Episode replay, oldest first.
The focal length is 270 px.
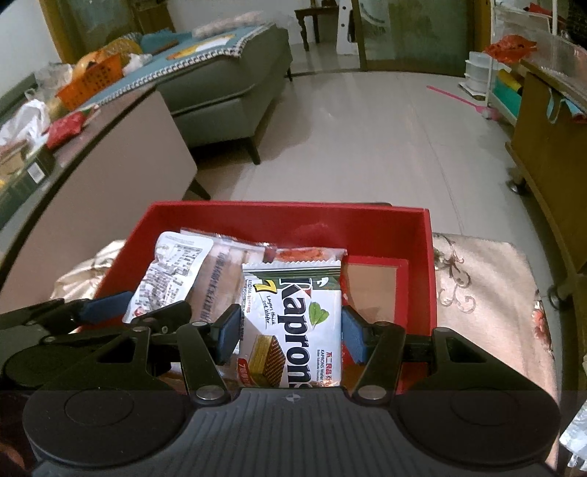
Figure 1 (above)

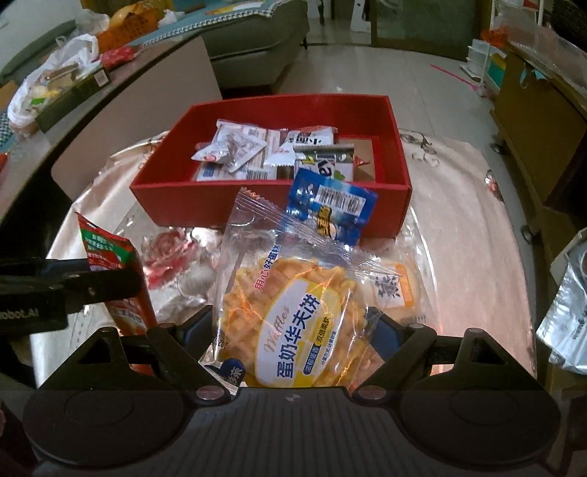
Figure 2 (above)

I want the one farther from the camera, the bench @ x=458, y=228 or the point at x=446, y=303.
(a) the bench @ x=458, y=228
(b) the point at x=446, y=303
a
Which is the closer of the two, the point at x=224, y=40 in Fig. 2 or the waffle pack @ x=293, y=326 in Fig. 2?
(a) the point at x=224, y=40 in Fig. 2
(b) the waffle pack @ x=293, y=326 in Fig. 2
b
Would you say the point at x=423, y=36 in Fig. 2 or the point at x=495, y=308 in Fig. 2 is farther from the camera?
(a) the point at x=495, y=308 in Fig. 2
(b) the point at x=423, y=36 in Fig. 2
b
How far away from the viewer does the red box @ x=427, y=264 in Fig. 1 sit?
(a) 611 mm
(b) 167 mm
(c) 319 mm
b
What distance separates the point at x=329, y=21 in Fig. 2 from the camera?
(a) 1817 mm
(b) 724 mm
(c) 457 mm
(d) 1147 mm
a
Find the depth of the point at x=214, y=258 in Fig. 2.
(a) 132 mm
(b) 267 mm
b
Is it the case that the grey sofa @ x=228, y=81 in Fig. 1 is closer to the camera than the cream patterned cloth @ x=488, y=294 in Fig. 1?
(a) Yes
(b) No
b
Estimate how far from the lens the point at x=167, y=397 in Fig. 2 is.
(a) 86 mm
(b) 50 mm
b
